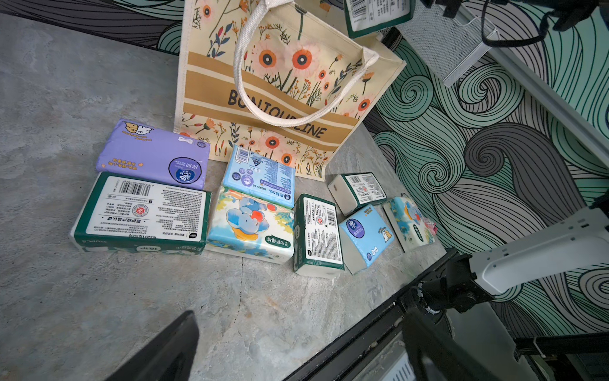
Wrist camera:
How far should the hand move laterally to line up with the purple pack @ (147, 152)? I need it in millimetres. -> left by 229
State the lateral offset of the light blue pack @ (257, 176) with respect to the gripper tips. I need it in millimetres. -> left by 80
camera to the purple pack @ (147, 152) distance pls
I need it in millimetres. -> 319
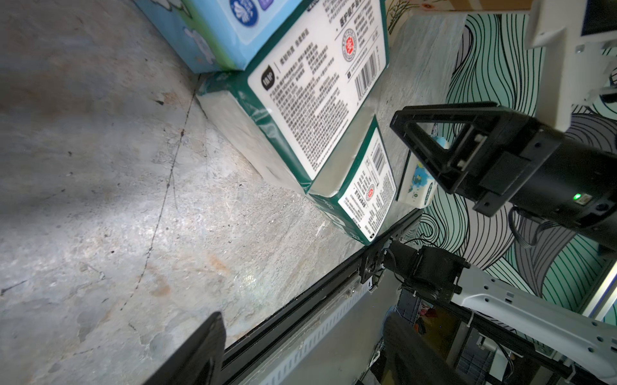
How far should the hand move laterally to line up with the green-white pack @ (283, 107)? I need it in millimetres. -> left by 11
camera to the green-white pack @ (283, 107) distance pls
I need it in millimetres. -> 120
